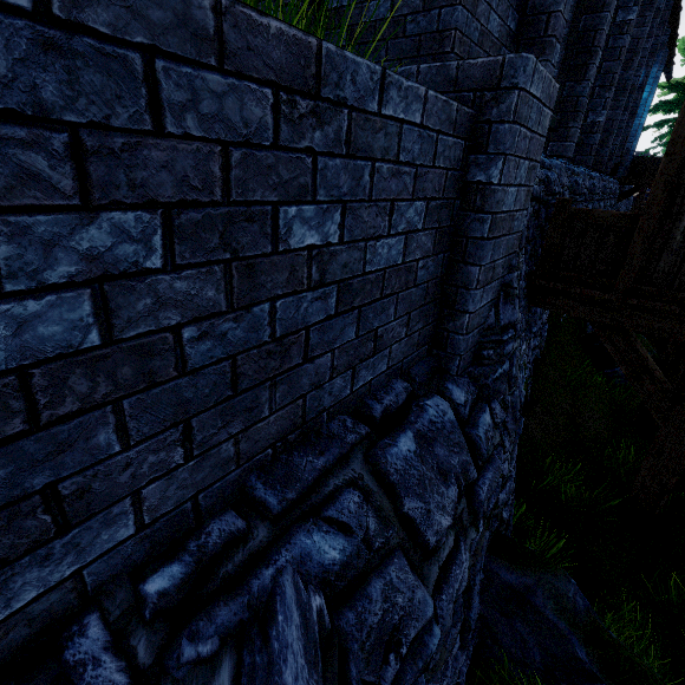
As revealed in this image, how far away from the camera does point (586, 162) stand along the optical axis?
9462mm

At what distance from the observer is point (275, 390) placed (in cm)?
175

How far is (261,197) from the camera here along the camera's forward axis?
4.41ft

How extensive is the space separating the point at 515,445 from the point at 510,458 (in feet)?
0.63

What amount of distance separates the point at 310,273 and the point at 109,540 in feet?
4.10

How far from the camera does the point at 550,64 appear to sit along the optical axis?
4.76 m

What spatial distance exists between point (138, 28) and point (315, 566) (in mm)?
1933

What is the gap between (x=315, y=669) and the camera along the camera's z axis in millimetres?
1385

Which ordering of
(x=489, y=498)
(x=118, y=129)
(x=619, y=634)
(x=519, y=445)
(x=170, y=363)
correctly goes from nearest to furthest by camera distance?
1. (x=118, y=129)
2. (x=170, y=363)
3. (x=489, y=498)
4. (x=619, y=634)
5. (x=519, y=445)

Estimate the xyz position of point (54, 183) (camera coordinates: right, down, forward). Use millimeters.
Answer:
(-675, -373, 857)

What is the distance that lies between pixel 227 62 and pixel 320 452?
1742 millimetres

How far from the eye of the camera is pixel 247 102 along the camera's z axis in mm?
1182

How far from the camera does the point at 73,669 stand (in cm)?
115

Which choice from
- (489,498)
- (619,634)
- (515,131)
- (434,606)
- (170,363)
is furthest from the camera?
(619,634)

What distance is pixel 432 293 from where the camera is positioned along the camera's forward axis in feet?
9.50

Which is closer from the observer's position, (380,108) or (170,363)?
(170,363)

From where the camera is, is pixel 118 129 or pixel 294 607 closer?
pixel 118 129

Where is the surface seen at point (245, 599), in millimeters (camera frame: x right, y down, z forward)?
(-370, 968, 1437)

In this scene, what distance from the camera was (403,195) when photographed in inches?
83.3

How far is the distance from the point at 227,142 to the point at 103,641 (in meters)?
1.65

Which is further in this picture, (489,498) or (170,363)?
(489,498)

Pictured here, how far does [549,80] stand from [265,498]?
336 cm

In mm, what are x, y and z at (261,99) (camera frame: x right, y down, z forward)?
(-268, -800, 1219)
